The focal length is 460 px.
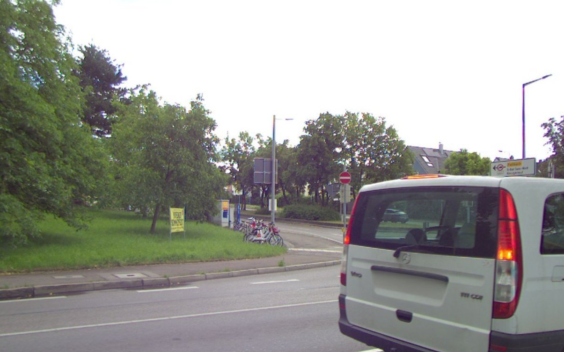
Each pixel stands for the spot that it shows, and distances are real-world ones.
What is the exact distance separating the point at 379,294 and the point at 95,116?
1870 inches

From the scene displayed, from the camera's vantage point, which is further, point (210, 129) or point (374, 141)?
point (374, 141)

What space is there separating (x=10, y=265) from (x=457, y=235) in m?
11.3

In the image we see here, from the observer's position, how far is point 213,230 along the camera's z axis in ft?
79.9

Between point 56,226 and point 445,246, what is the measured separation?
22.7m

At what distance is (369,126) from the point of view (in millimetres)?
52074

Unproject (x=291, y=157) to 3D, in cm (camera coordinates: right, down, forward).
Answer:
(102, -210, 5655)

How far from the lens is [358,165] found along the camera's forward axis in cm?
5316

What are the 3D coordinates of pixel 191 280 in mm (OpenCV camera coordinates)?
(-2241, 2490, 11091)

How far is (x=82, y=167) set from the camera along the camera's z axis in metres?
17.5

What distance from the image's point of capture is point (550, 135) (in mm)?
53675

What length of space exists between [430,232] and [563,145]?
58.1 metres

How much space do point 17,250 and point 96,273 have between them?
403 cm

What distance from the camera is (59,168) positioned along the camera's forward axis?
14.8 m

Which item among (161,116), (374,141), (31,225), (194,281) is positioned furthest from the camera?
(374,141)

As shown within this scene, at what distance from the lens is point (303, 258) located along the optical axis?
15.9m

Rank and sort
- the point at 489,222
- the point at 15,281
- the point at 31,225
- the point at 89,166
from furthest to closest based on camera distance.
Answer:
the point at 89,166 > the point at 31,225 > the point at 15,281 > the point at 489,222

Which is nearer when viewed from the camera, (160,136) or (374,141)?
(160,136)

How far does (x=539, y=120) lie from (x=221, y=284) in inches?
2113

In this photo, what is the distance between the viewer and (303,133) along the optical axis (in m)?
50.5

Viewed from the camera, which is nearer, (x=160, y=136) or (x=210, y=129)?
(x=160, y=136)

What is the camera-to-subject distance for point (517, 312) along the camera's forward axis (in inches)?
130

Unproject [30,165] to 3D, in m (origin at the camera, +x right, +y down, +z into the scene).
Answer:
(-7.47, -0.33, 13.16)
